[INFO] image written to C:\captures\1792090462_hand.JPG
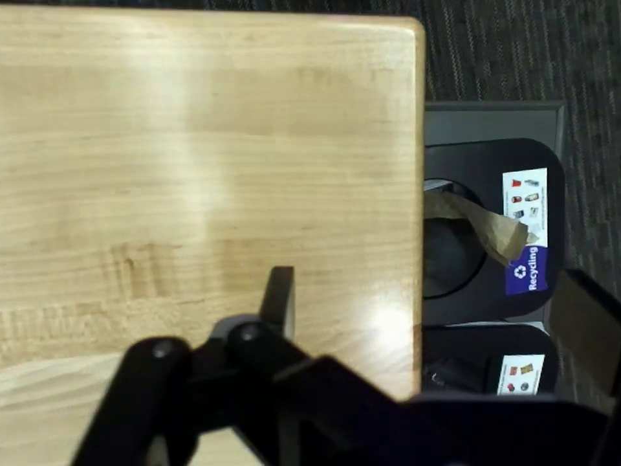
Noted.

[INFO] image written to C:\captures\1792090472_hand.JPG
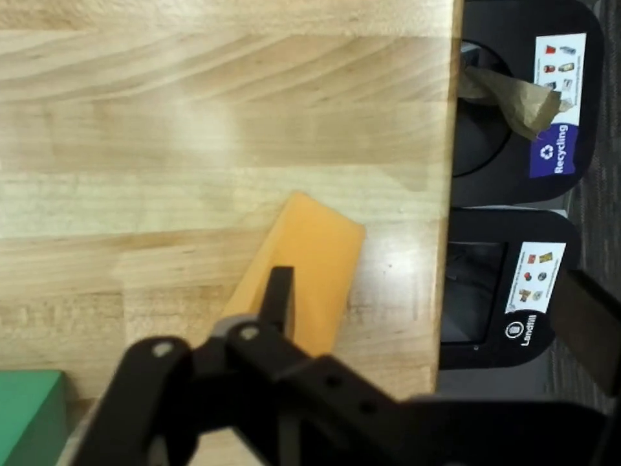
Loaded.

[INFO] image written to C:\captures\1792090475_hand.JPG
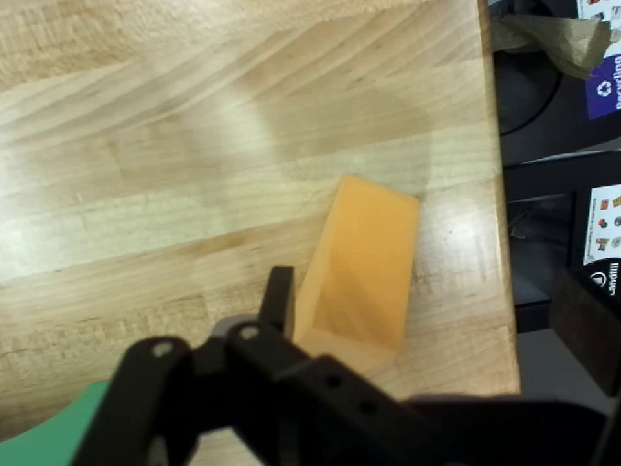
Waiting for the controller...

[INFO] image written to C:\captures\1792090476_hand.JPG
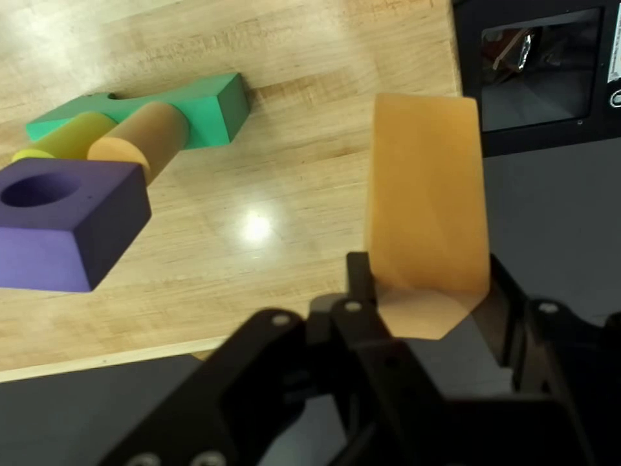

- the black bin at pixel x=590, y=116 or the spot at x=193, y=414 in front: the spot at x=193, y=414
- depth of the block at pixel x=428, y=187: 164 mm
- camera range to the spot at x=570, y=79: 949 mm
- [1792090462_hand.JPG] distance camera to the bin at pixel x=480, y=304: 789 mm
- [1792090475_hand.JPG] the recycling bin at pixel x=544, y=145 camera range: 699 mm
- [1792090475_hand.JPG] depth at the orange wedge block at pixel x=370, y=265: 194 mm
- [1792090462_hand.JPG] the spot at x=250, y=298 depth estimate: 242 mm
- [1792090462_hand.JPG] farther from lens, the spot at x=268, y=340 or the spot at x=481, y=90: the spot at x=481, y=90
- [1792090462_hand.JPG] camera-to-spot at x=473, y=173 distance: 744 mm
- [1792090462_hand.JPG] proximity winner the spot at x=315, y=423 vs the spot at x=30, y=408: the spot at x=315, y=423
